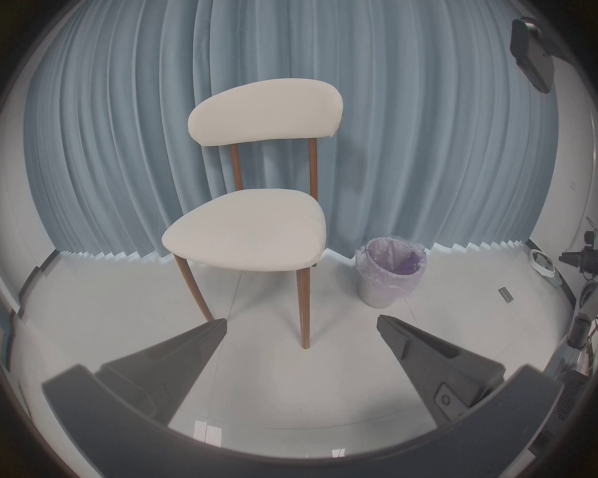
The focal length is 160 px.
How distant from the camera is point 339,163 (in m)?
0.652

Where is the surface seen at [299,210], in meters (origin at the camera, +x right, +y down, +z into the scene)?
(0.002, -0.072, 0.407)

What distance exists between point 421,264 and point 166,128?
1.117 meters

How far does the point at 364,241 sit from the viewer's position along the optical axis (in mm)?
899

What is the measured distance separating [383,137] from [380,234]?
1.563 feet

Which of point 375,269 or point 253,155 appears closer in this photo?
point 375,269

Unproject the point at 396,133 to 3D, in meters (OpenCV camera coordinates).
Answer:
(0.401, -0.434, 0.530)

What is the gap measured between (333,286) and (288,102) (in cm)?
74.0

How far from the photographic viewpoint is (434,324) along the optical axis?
525 millimetres

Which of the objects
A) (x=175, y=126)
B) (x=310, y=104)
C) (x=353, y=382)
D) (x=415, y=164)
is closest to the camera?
(x=310, y=104)

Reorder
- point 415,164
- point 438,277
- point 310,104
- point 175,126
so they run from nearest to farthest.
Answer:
1. point 310,104
2. point 175,126
3. point 415,164
4. point 438,277

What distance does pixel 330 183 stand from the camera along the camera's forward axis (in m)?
0.697

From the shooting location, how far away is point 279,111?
397 mm

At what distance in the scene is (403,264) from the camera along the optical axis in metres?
0.583

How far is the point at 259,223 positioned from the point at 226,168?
39.1cm

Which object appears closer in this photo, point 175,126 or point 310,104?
point 310,104

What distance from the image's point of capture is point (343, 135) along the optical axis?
573mm

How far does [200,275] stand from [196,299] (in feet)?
1.297

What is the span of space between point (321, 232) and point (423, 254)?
477 millimetres

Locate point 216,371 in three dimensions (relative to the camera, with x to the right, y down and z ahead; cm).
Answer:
(-28.6, 46.4, 42.6)

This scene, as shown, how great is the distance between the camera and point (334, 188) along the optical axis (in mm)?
728

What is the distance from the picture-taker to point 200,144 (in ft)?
1.438

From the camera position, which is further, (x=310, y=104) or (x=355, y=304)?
(x=355, y=304)
